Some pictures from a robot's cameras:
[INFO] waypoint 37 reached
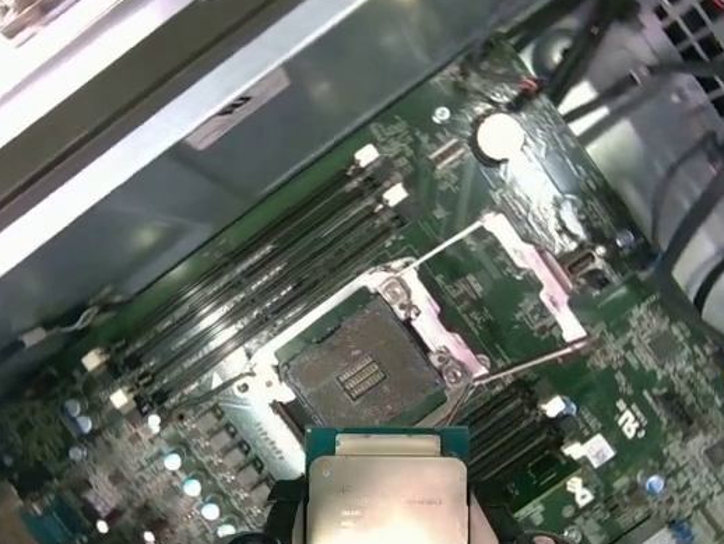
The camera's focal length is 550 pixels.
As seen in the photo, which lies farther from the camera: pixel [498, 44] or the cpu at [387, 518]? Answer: pixel [498, 44]
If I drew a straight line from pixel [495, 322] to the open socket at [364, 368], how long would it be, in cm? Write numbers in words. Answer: six centimetres
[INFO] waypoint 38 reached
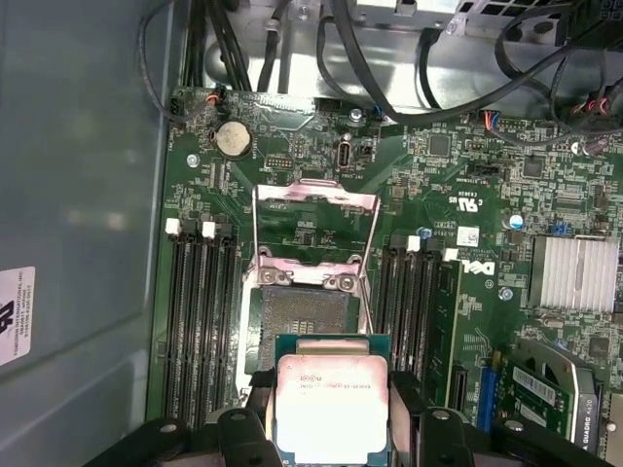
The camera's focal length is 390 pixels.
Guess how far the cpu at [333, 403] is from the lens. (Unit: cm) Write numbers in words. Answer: fourteen centimetres
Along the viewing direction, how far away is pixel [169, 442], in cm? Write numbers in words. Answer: nine centimetres
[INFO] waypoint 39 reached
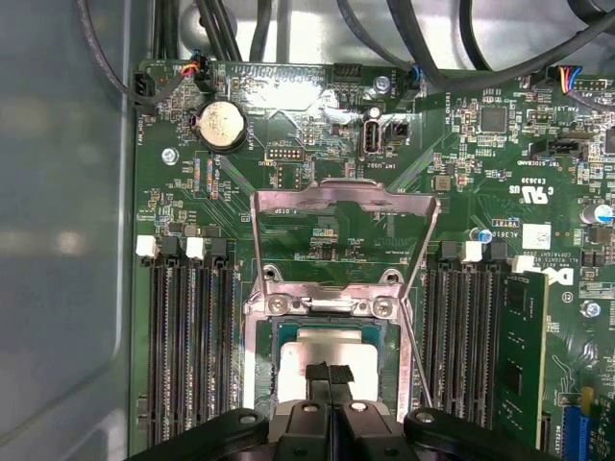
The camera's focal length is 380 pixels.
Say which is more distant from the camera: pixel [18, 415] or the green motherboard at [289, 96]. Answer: the green motherboard at [289, 96]
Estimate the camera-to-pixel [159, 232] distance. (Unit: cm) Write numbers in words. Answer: seventeen centimetres
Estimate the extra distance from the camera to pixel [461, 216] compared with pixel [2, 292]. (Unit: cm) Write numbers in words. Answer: seven centimetres
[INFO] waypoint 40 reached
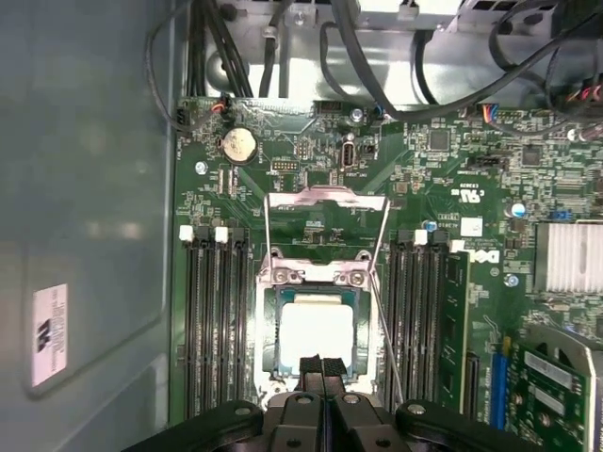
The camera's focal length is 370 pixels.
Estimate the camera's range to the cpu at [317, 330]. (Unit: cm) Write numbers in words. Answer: twenty-three centimetres
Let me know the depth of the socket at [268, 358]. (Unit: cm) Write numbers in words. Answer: twenty-three centimetres
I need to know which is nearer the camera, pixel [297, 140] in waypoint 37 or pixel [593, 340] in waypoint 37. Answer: pixel [297, 140] in waypoint 37
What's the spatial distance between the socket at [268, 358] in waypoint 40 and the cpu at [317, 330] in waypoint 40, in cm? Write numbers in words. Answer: four centimetres
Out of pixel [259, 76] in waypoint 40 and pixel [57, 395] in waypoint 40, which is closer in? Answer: pixel [57, 395] in waypoint 40
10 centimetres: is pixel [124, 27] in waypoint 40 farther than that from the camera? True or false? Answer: true
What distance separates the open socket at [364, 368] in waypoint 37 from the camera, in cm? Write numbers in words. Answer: twenty-five centimetres
